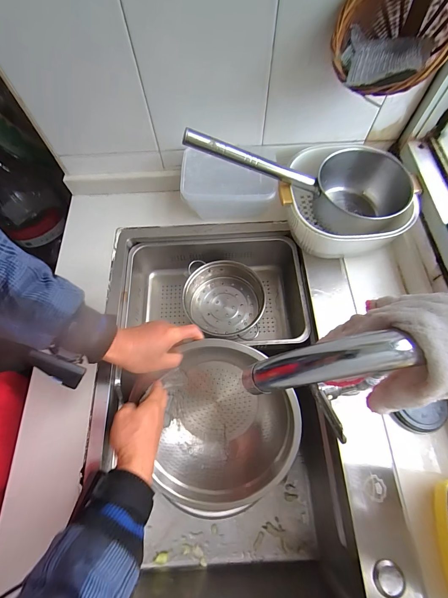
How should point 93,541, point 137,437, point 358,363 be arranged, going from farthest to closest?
point 137,437 → point 93,541 → point 358,363

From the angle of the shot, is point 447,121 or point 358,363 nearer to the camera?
point 358,363

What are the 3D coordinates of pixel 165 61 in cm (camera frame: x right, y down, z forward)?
(-11.9, -48.3, 57.7)

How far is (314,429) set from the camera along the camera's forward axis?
855 mm

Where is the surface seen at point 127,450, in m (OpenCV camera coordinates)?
(-0.119, 0.187, 0.350)

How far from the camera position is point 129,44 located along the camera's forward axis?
1.321 feet

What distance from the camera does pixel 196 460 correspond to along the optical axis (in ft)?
1.771

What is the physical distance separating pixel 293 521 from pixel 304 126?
776 millimetres

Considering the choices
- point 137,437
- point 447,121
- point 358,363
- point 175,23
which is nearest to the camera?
point 358,363

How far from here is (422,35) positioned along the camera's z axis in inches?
14.16

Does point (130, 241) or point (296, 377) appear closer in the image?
point (296, 377)

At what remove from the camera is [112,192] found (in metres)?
0.623

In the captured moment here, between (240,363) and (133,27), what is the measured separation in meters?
0.683

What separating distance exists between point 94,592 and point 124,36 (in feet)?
2.076

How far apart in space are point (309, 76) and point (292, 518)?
80.1cm

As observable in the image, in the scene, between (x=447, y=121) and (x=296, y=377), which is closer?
(x=296, y=377)

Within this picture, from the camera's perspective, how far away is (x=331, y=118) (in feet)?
1.731

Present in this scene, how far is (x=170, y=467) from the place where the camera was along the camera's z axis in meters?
0.501

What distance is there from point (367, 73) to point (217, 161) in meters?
0.255

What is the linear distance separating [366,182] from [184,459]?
64.1cm

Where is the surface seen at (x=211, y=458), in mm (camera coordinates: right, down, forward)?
(-24, 304, 541)

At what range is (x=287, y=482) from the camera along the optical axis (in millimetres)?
583

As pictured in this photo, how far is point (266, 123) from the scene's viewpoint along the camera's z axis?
1.929 feet
